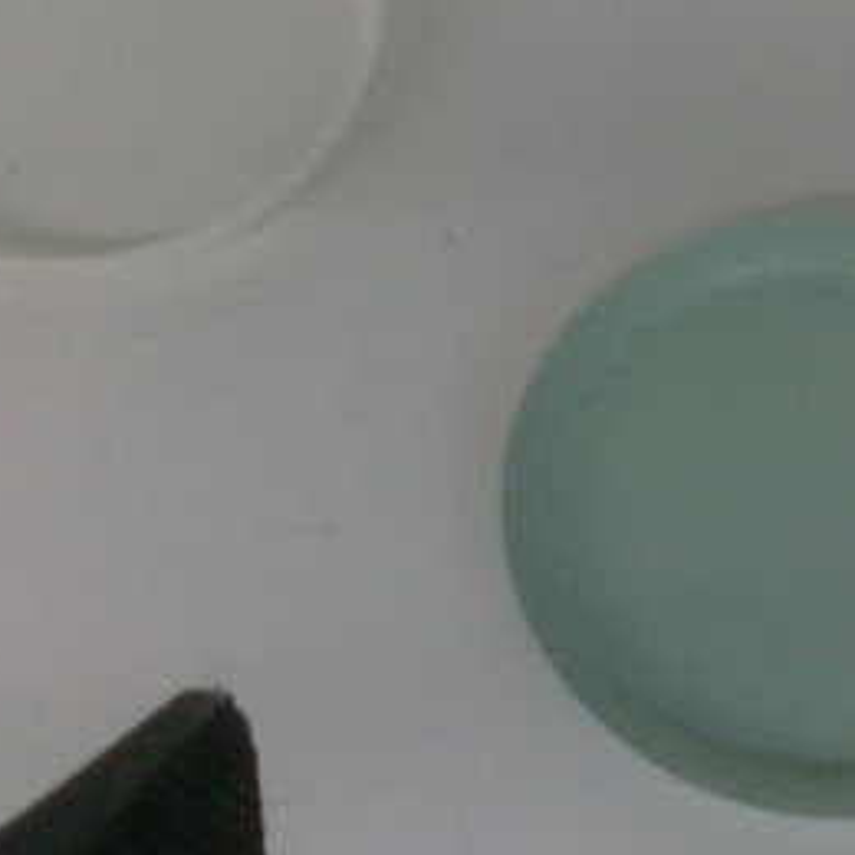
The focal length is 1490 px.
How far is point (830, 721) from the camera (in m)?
0.402
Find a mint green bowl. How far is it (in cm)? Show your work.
Location: (833, 527)
Edge pixels: (833, 218), (833, 813)
Size in pixels = 813 - 218 = 595 px
Real size: about 17.8 cm
Depth = focal length * real size / size in pixels = 1490 * 17.8 / 595 = 44.6 cm
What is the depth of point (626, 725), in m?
0.395
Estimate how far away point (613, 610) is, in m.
0.415
